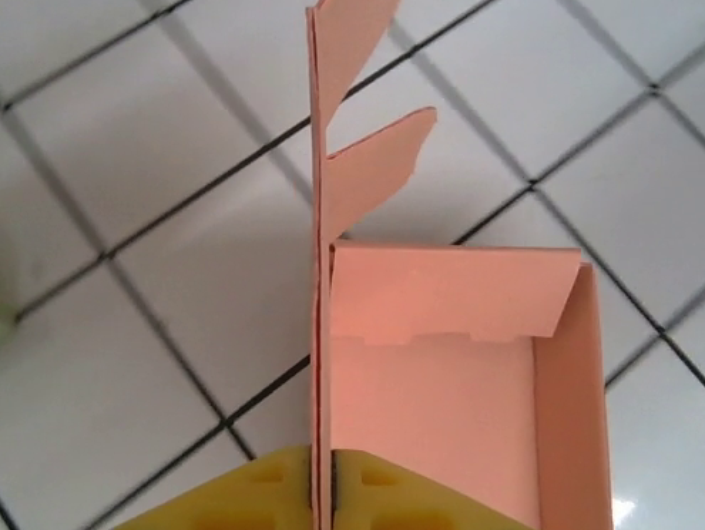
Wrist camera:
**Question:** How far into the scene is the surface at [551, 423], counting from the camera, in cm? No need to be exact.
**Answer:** 24 cm.

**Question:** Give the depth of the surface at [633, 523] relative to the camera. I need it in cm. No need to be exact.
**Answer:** 27 cm.

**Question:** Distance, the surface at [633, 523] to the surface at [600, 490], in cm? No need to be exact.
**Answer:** 8 cm.

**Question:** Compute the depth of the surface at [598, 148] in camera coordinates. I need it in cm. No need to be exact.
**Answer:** 32 cm.

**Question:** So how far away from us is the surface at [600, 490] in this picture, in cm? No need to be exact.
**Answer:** 21 cm.

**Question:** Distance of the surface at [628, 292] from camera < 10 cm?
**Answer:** No.

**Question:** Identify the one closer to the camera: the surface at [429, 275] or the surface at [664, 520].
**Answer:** The surface at [429, 275].

